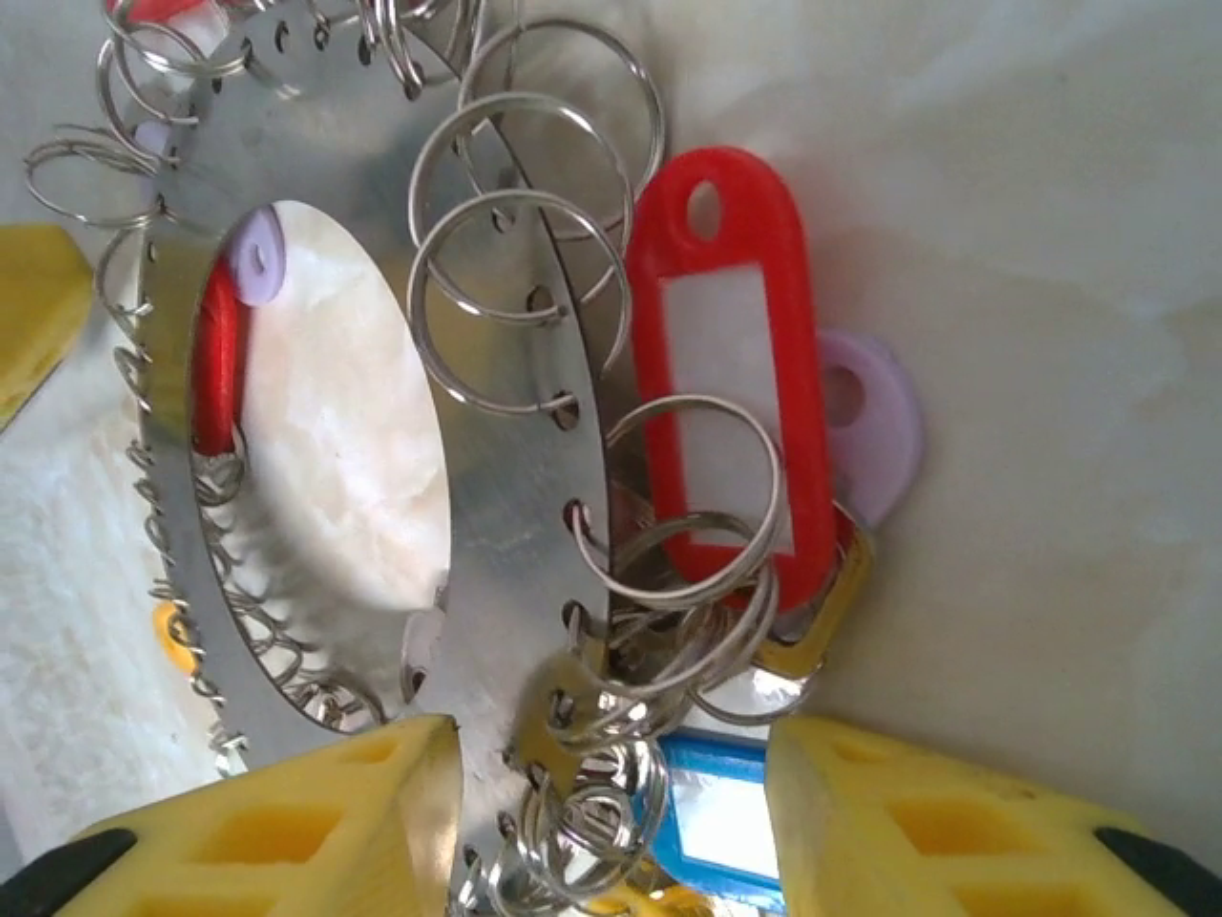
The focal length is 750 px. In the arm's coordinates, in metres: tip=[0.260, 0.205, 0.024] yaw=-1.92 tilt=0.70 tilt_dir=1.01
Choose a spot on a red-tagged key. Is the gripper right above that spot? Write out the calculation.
Red-tagged key: at (218, 371)
Going straight down, the gripper lands at: (616, 750)
Offset right in the image ≈ -0.109 m
Offset up in the image ≈ 0.035 m
Image right, in the arm's axes = (cos(yaw), sin(yaw)) = (cos(-1.92), sin(-1.92)) = (-0.342, -0.940)
Image up, in the arm's axes = (-sin(yaw), cos(yaw)) = (0.940, -0.342)
Move = offset right × image right + offset up × image up = -0.109 × (-0.342, -0.940) + 0.035 × (0.940, -0.342) = (0.070, 0.090) m
Target = tip + move = (0.260, 0.205) + (0.070, 0.090) = (0.330, 0.295) m
Length of the move = √(0.070² + 0.090²) = 0.114 m
Lined up (within 0.02 m)? 0.114 ≥ 0.02, so no
